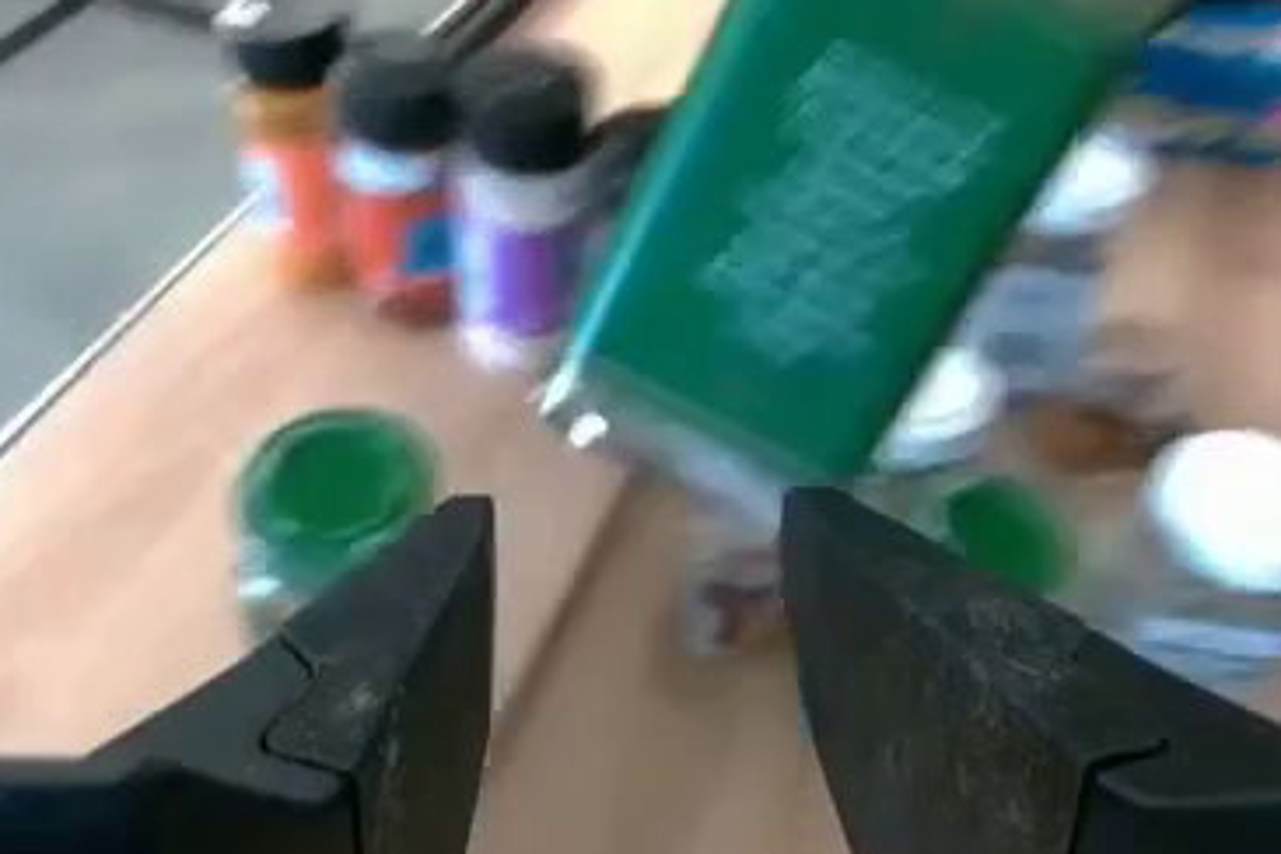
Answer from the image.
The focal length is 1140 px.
If an object at the centre and the green-capped spice jar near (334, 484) were listed from right to left, would the green-capped spice jar be listed before or after the centre object? After
Which way should the camera pan to push the green-capped spice jar further from the centre of the view, right or left? Right
